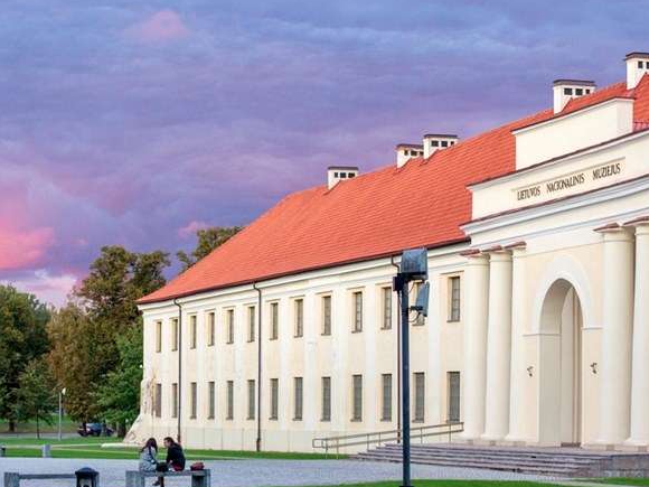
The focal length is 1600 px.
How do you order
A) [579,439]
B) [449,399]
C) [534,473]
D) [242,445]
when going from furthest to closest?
[242,445] > [449,399] > [579,439] > [534,473]

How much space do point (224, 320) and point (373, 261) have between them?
17114 mm

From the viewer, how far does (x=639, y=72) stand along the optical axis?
178ft

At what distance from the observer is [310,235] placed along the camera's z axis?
71.5m

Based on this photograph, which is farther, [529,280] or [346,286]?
[346,286]

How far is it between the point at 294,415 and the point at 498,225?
70.3 feet

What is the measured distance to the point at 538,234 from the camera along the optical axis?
154 ft

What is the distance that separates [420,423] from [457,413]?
247cm

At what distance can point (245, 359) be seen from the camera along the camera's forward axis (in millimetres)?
73507

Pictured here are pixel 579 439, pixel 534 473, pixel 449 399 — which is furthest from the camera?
pixel 449 399

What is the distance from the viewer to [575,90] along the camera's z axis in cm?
5580

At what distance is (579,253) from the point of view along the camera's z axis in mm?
44609

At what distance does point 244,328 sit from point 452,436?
75.5ft

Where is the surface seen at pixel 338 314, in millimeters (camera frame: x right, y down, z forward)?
(565, 2850, 64546)

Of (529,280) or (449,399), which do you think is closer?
(529,280)

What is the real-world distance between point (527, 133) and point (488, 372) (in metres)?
7.48

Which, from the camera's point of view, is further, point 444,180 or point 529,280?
point 444,180

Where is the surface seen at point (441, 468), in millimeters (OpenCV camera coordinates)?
(3175, 6102, 43259)

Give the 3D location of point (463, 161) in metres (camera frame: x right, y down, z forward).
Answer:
(5.43, -3.18, 62.81)

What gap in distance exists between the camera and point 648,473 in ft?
126

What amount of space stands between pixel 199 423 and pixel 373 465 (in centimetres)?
3294

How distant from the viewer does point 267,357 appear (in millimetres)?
71049

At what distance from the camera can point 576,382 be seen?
157 feet
